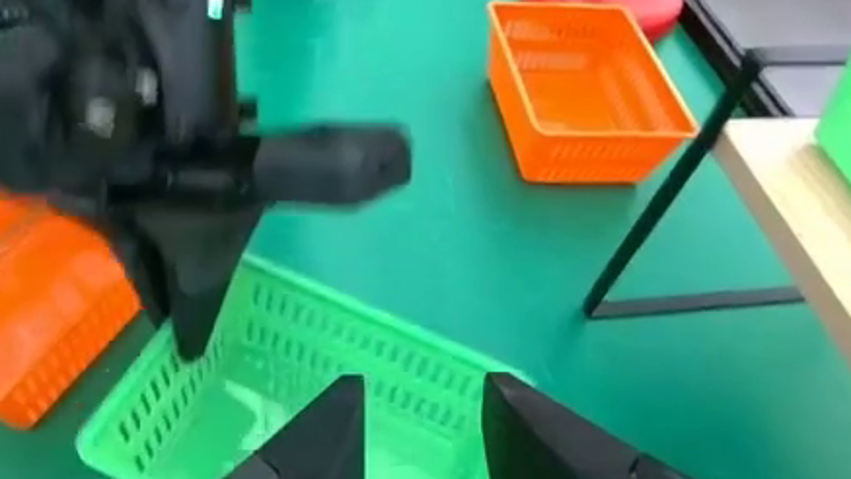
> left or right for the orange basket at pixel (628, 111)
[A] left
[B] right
[B] right
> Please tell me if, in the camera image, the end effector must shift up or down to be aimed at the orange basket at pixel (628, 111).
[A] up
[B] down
[A] up
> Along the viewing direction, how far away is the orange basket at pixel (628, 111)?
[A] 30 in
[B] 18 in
[B] 18 in
